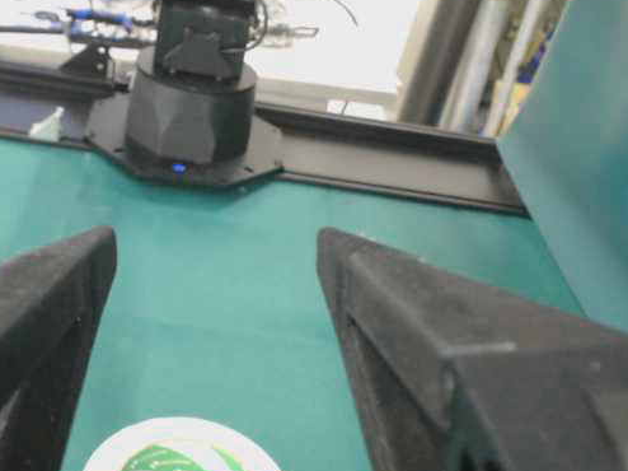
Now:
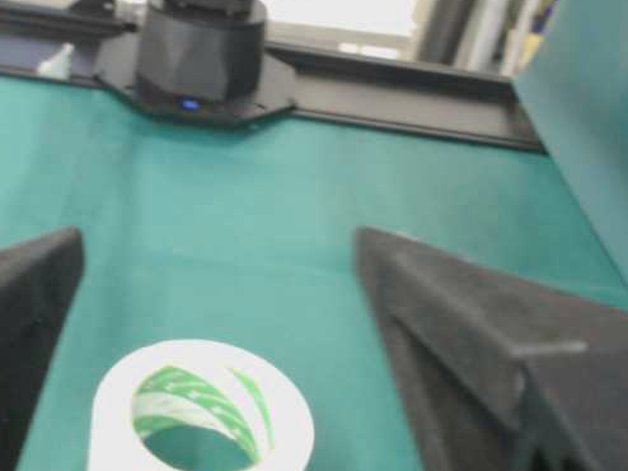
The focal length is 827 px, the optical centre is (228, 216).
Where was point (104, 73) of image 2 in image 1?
[95, 135]
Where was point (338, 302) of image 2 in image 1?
[322, 371]
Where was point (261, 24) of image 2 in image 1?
[250, 89]
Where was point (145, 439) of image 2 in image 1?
out of view
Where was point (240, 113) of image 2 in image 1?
[228, 177]
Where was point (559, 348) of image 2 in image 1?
on the gripper
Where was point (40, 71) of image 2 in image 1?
[30, 133]
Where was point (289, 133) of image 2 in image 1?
[276, 195]
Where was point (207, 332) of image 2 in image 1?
[192, 404]
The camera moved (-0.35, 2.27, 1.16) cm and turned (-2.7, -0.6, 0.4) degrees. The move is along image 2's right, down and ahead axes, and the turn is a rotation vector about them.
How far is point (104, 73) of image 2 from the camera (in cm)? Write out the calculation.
In image 1: (95, 135)
Lens distortion: small
With the camera's turn undone = (95, 135) rotated by (2.7, 0.6, -0.4) degrees = (102, 97)
Parallax in y = 97 − 73 = 24 px
Pixels from centre = 97 − 216 = -119 px
Depth = (focal length × move down − pixels from centre × move ahead) / parallax = (827 × 2.27 − (-119) × 1.16) / 24 = (1877.29 − (-138.04)) / 24 = 2015.33 / 24 = 84.0 cm
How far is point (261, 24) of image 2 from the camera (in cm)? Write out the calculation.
In image 1: (250, 89)
Lens distortion: small
With the camera's turn undone = (250, 89) rotated by (2.7, 0.6, -0.4) degrees = (258, 49)
Parallax in y = 49 − 24 = 25 px
Pixels from centre = 49 − 216 = -167 px
Depth = (focal length × move down − pixels from centre × move ahead) / parallax = (827 × 2.27 − (-167) × 1.16) / 25 = (1877.29 − (-193.72)) / 25 = 2071.01 / 25 = 82.8 cm
